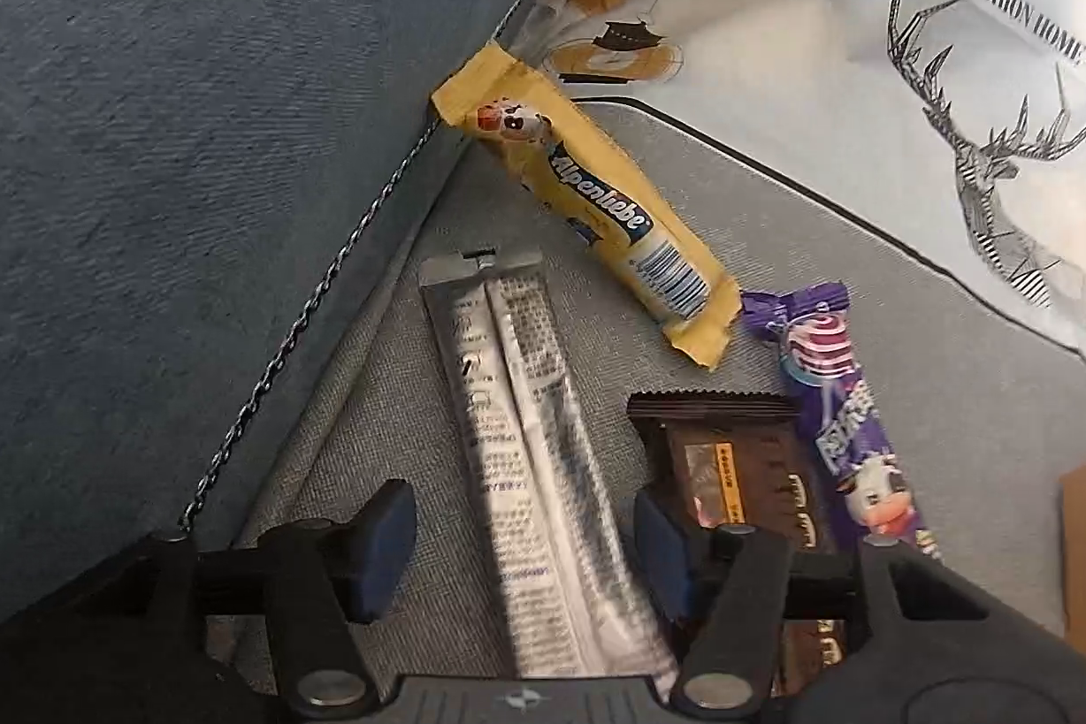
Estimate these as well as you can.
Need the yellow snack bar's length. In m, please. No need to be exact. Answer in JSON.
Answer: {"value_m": 0.12}
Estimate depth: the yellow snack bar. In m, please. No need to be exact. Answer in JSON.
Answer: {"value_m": 0.18}
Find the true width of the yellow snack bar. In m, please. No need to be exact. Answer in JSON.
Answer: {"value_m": 0.03}
